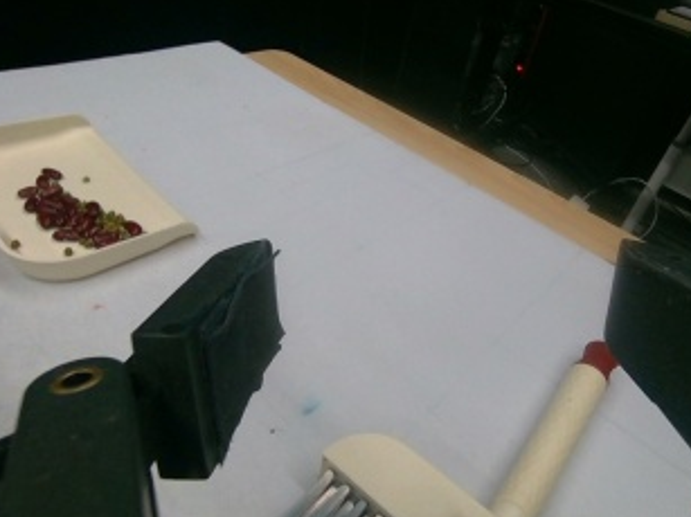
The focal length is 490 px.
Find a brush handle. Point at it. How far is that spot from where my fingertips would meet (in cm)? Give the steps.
Where the fingertips would meet: pixel (443, 284), depth ≈ 11.2 cm
Brush handle: pixel (530, 484), depth ≈ 22.8 cm
Ahead = object depth - fingertip depth = 22.8 - 11.2 = 11.6 cm
Right of the fingertips ≈ 5.0 cm
Down from the fingertips ≈ 10.1 cm
Total distance = sqrt(ahead^2 + right^2 + down^2) = sqrt(11.6^2 + 5.0^2 + 10.1^2) = 16.2 cm
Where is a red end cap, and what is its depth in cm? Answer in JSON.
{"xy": [595, 356], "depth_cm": 29.1}
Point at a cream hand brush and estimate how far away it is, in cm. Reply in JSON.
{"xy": [379, 486], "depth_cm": 20.9}
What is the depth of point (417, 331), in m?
0.311
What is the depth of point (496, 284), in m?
0.361
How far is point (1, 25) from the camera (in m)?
0.914
